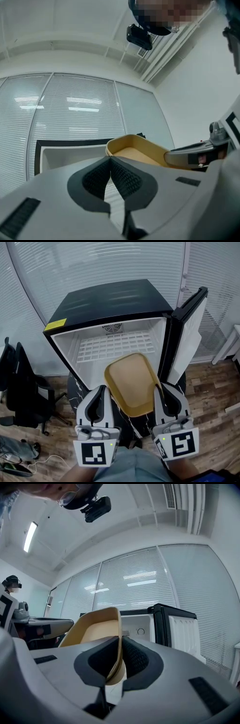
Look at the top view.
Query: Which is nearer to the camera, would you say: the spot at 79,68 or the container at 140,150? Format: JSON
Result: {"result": "container at 140,150"}
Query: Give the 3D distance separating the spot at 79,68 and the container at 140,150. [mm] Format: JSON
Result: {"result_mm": 1511}
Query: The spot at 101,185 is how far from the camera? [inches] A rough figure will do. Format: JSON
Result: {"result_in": 3}
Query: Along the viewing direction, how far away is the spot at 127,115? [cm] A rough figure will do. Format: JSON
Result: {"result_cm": 108}
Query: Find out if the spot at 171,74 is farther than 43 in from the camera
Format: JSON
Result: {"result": true}
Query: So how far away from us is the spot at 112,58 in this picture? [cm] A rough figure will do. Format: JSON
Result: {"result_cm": 173}
